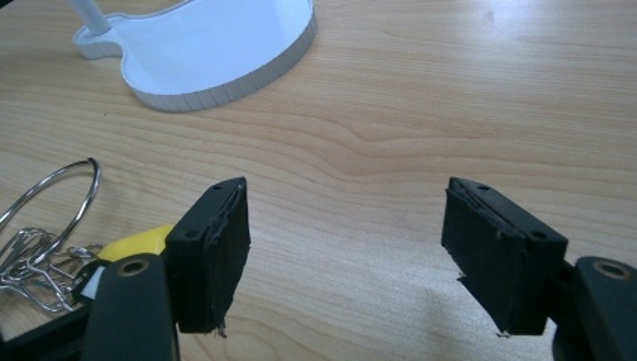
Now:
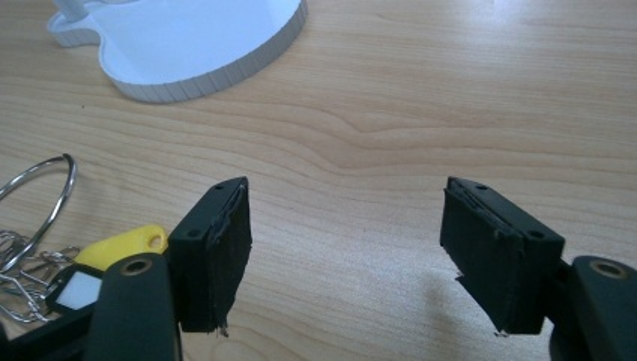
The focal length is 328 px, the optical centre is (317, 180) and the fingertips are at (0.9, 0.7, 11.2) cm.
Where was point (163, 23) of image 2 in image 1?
[181, 37]
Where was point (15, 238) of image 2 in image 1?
[43, 235]
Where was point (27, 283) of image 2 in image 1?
[56, 276]
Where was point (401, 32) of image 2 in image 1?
[406, 48]
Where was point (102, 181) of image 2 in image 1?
[123, 184]
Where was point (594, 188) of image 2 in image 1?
[584, 196]
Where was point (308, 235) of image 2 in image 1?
[315, 236]
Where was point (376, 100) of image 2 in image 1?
[380, 111]
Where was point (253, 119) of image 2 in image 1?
[264, 128]
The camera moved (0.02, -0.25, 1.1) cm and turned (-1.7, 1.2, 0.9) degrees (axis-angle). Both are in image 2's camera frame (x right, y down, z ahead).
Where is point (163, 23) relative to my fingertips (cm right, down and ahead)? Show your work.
Match in image 1: (181, 37)
Lens distortion: small
With the camera's turn undone = (181, 37) rotated by (1.7, -1.2, -0.9) degrees = (169, 26)
Parallax in x = 169 - 163 = 6 px, too small to triangulate
Depth by eye ~ 26.6 cm
Right of the camera ~ -12.7 cm
Down from the camera ~ -12.8 cm
From the fingertips = (right, down, depth) - fingertips = (-12.7, -12.8, 26.6) - (0.9, 0.7, 11.2) = (-13.6, -13.5, 15.4) cm
Would the fingertips close on that exact spot? no
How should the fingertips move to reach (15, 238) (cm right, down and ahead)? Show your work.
Match in image 1: (43, 235)
Lens distortion: small
With the camera's turn undone = (43, 235) rotated by (1.7, -1.2, -0.9) degrees = (33, 230)
Parallax in x = 33 - 15 = 18 px
Pixels from centre = 33 - 317 = -284 px
Depth = (focal length * move right - pixels from centre * move ahead) / parallax = (328 * 0.02 - (-284) * 1.1) / 18 = (6.56 - (-312.4)) / 18 = 318.96 / 18 = 17.7 cm
Right of the camera ~ -16.5 cm
Down from the camera ~ 3.2 cm
From the fingertips = (right, down, depth) - fingertips = (-16.5, 3.2, 17.7) - (0.9, 0.7, 11.2) = (-17.4, 2.5, 6.5) cm
Would the fingertips close on that exact spot? no
